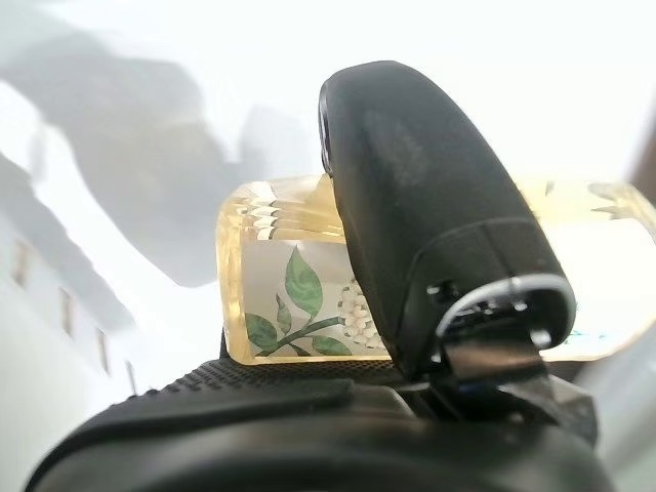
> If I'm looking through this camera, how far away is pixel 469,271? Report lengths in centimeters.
Roughly 4.3 centimeters.
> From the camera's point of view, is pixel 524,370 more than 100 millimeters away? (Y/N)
N.
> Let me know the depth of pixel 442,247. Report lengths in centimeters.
Roughly 4.5 centimeters.
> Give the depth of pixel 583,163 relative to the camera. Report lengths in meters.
Roughly 0.214 meters.
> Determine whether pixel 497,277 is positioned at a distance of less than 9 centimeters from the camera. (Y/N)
Y.
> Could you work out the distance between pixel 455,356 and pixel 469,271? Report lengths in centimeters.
Roughly 1.4 centimeters.
